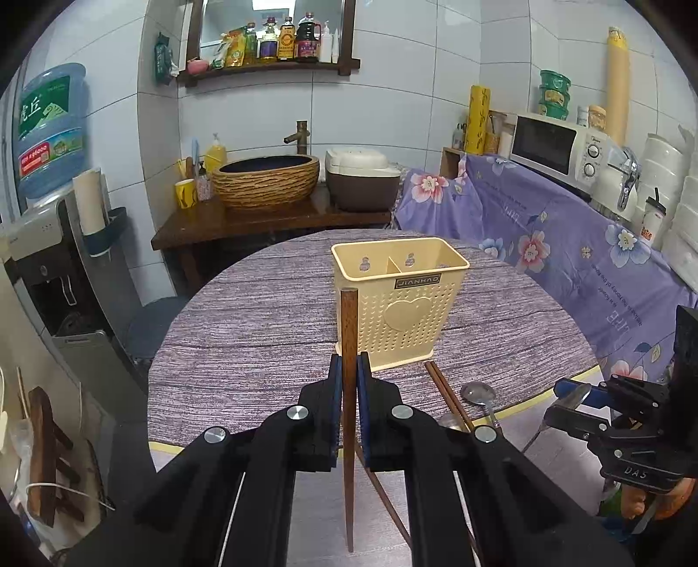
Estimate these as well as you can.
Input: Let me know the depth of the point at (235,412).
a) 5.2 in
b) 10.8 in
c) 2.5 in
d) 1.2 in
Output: b
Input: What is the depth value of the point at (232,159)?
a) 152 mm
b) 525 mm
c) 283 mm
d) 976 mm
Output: d
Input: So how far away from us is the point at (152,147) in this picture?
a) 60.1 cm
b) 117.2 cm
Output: a
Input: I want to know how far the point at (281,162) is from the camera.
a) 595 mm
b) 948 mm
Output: b
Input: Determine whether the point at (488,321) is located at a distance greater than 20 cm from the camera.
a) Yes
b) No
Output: a
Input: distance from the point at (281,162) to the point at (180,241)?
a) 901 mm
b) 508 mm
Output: b
